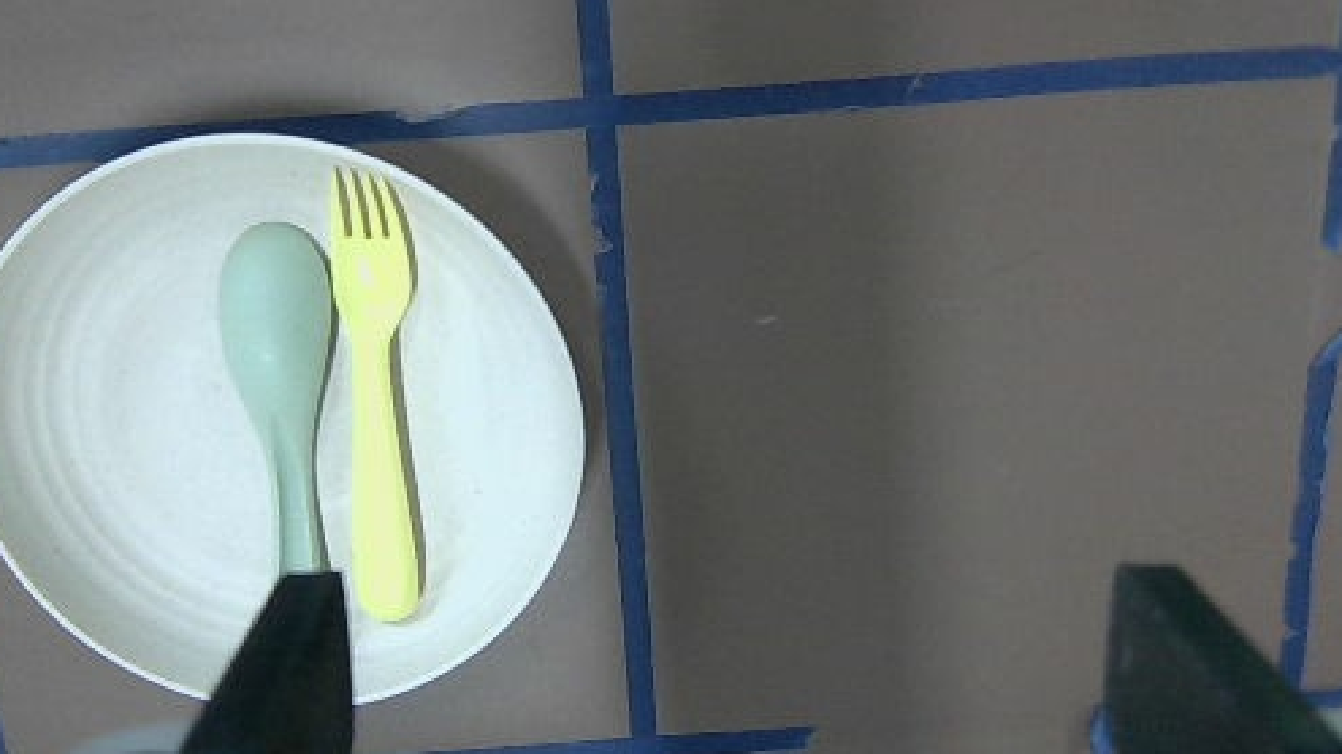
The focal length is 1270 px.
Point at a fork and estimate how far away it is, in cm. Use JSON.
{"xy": [370, 231], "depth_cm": 40.2}
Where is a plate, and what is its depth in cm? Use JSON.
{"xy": [115, 473], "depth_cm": 43.4}
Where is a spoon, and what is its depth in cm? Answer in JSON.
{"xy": [277, 313], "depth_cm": 40.3}
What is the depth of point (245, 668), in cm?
12.0
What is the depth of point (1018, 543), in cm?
44.9
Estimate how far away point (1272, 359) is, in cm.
43.2
